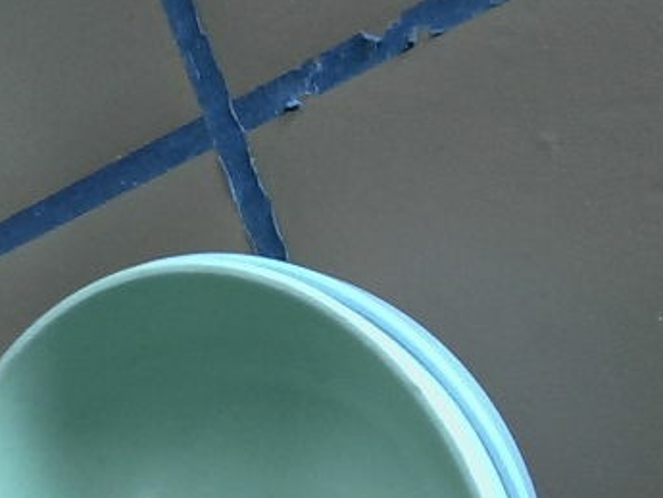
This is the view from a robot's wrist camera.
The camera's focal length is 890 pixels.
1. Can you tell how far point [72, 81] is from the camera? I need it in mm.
~268 mm
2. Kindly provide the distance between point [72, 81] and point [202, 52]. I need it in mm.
~45 mm
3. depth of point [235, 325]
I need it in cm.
~21.3 cm
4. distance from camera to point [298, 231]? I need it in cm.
~24.1 cm
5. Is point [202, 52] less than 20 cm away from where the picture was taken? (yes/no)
no
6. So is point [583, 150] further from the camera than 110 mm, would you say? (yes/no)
yes
